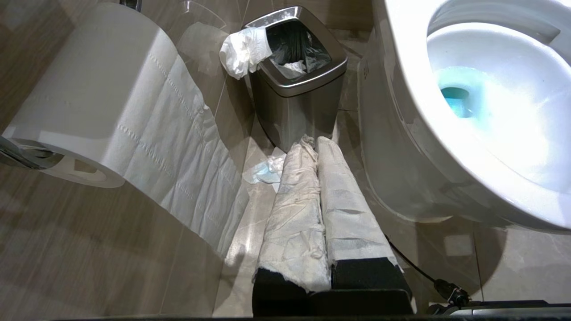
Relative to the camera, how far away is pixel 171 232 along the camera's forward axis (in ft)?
1.432

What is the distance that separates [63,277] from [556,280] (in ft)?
3.094

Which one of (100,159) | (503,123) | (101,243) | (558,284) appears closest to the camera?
(100,159)

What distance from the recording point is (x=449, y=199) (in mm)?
461

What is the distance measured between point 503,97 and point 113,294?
0.748m

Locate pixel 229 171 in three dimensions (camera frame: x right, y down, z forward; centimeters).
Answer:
(-7.2, 0.7, 35.4)

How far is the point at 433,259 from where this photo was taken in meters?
0.701

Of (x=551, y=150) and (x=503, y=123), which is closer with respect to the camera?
(x=551, y=150)

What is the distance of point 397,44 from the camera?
0.457m

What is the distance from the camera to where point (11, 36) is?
0.647 ft

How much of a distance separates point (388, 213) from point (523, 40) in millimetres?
466

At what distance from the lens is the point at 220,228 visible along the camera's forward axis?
1.198 feet

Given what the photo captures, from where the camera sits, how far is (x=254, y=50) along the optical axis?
1.998ft

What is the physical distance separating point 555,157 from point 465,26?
0.951ft

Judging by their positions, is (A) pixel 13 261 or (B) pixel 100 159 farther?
(A) pixel 13 261

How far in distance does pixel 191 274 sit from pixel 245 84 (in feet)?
1.631

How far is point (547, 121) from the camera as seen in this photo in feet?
1.701

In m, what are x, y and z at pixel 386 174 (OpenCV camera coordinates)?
(0.242, 0.020, 0.711)

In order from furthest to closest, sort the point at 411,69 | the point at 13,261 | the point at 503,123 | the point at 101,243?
the point at 503,123 → the point at 411,69 → the point at 101,243 → the point at 13,261

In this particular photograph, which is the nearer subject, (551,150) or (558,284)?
(551,150)

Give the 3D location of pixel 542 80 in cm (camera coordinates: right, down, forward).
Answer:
(48.1, -16.3, 54.1)

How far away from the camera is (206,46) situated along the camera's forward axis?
516 mm

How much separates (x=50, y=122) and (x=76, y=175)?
0.163 feet
